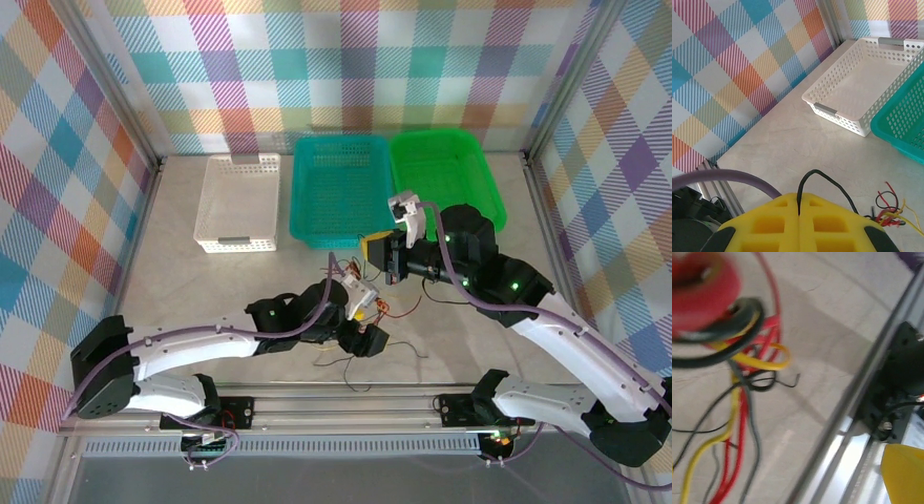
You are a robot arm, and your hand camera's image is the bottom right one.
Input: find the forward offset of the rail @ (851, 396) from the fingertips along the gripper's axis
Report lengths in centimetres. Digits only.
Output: 19.0
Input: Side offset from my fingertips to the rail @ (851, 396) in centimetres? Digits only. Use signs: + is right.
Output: 9.5
